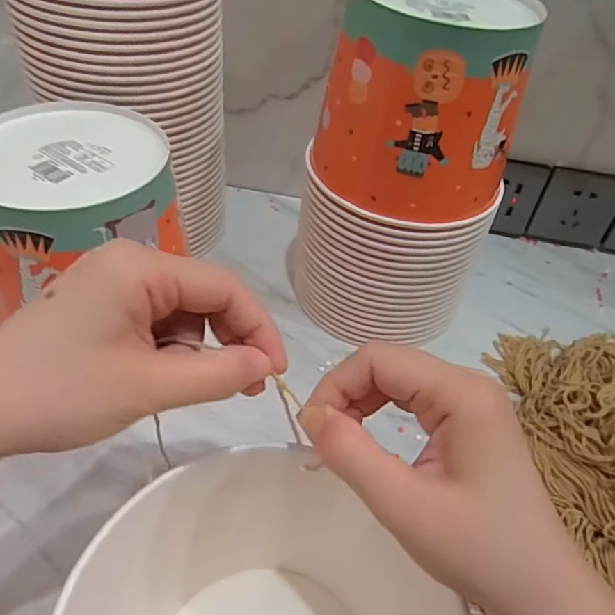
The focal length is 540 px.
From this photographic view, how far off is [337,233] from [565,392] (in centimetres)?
22.1

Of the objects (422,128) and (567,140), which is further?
(567,140)

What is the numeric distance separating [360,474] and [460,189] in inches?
9.92

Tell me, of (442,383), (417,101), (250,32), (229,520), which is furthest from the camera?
(250,32)

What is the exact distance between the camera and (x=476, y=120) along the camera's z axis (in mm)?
354

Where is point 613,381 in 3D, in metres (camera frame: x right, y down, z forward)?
(0.242, 0.058, 0.429)

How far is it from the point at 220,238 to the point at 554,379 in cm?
34.9

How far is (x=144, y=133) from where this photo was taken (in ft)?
1.243

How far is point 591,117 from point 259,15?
0.336 metres

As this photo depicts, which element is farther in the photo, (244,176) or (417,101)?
(244,176)

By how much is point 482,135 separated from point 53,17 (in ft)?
1.023

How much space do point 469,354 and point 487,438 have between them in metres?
0.312

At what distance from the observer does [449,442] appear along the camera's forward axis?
0.208 meters

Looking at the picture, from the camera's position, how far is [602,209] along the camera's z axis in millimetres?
591

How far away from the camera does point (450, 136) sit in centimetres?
35.6

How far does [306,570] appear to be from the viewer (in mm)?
356

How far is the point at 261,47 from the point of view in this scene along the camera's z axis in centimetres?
53.2

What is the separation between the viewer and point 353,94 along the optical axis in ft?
1.208

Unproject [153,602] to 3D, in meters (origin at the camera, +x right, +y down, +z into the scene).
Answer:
(-0.083, 0.159, 0.296)

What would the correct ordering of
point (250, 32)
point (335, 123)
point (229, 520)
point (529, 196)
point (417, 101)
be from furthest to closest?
1. point (529, 196)
2. point (250, 32)
3. point (335, 123)
4. point (417, 101)
5. point (229, 520)

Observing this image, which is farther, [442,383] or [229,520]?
[229,520]

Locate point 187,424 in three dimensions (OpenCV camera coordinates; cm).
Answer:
(-9.4, 9.1, 42.6)

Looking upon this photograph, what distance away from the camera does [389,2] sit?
1.182ft
